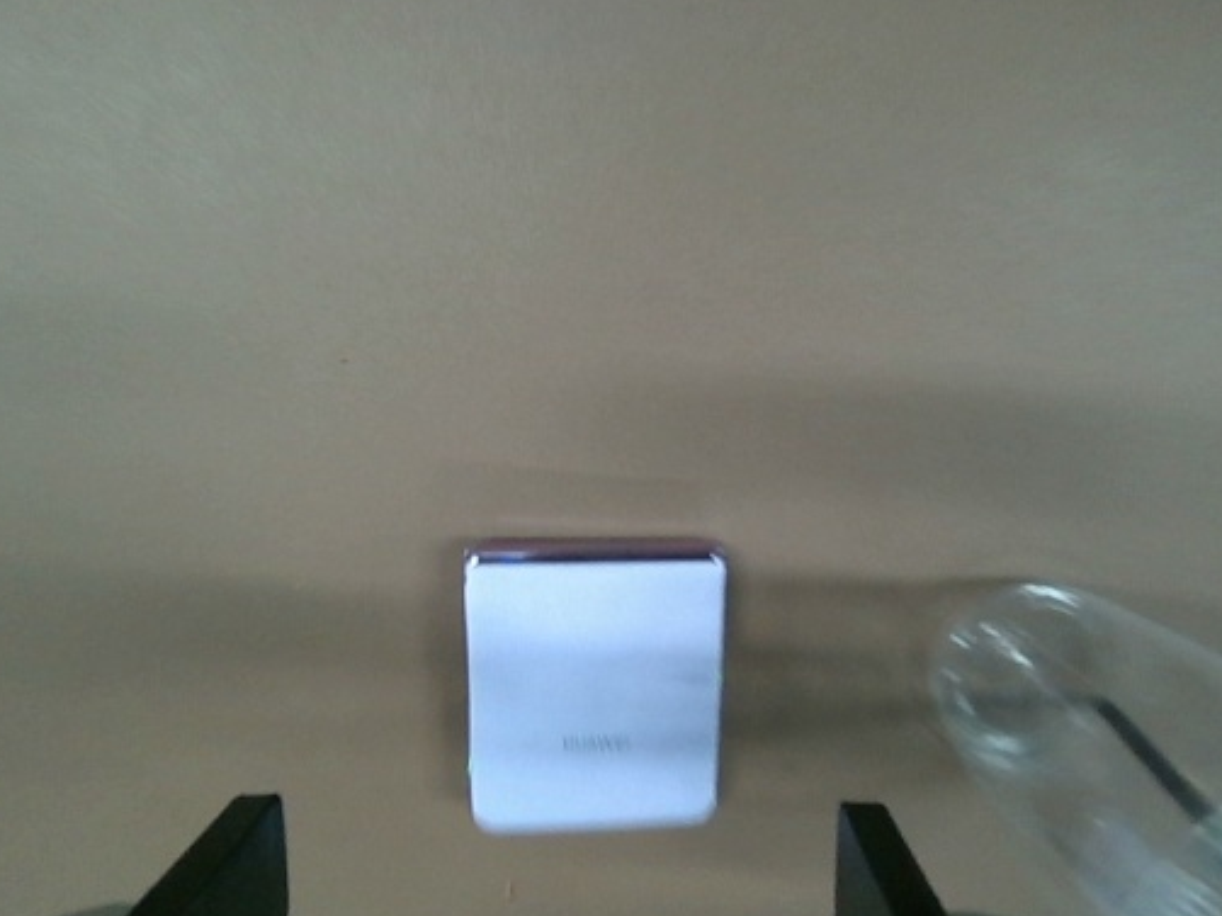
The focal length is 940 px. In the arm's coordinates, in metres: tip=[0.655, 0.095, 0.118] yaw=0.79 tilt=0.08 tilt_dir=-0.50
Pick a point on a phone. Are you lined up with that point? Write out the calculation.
Phone: pixel (596, 683)
Spot straight below the gripper: (583, 618)
Error right in the picture: about 0.003 m
Error up in the picture: about -0.021 m
Picture right, in the arm's axes = (cos(yaw), sin(yaw)) = (cos(0.79), sin(0.79)) = (0.704, 0.710)
Picture up, in the arm's axes = (-sin(yaw), cos(yaw)) = (-0.710, 0.704)
Move = error right * picture right + error up * picture up = 0.003 * (0.704, 0.710) + (-0.021) * (-0.710, 0.704) = (0.017, -0.013) m
Goal = tip + move = (0.655, 0.095) + (0.017, -0.013) = (0.672, 0.082) m
Length of the move = sqrt(0.017^2 + (-0.013)^2) = 0.021 m
Lined up (within 0.02 m)? 0.021 >= 0.02, so no
